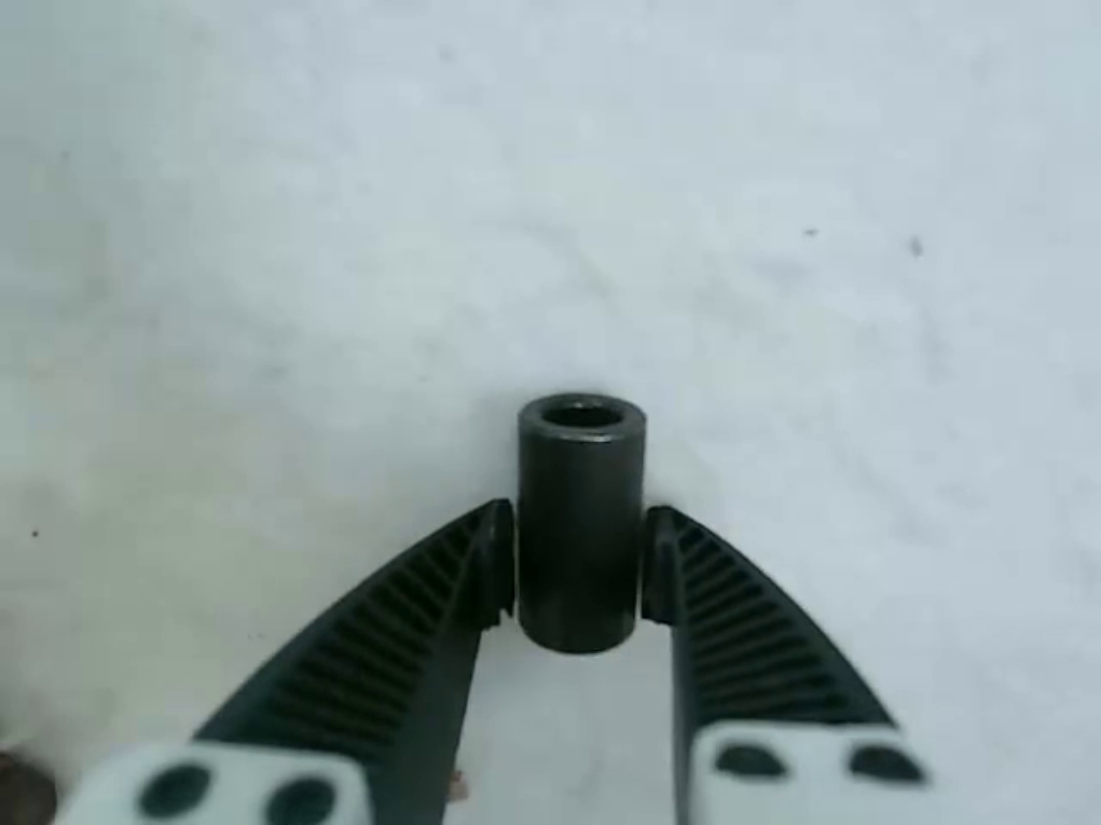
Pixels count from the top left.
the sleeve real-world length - 1.7 in.
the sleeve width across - 0.8 in.
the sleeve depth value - 4.7 in.
